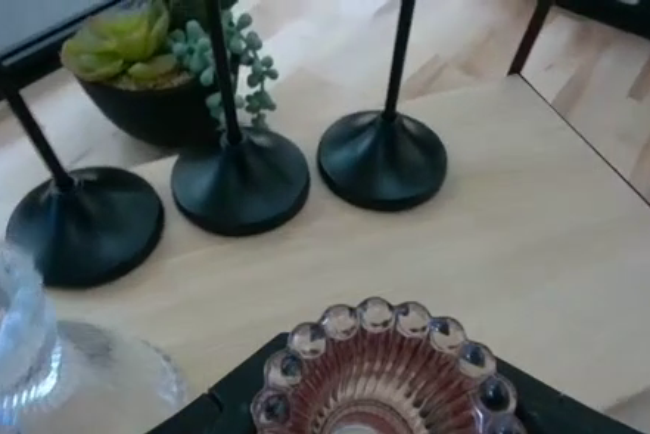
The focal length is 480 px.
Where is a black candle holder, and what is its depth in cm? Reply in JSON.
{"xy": [87, 220], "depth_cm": 20.7}
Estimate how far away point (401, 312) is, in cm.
7.7
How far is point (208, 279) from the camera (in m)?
0.22
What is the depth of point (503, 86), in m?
0.30
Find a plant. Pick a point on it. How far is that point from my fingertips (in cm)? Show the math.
Where the fingertips would meet: at (369, 353), depth ≈ 11.0 cm
Plant: at (112, 50), depth ≈ 25.9 cm
Ahead = object depth - fingertip depth = 25.9 - 11.0 = 14.9 cm
Right of the fingertips ≈ -12.7 cm
Down from the fingertips ≈ -13.9 cm
Straight-line distance = √(ahead² + right² + down²) = √(14.9² + (-12.7)² + (-13.9)²) = 24.0 cm
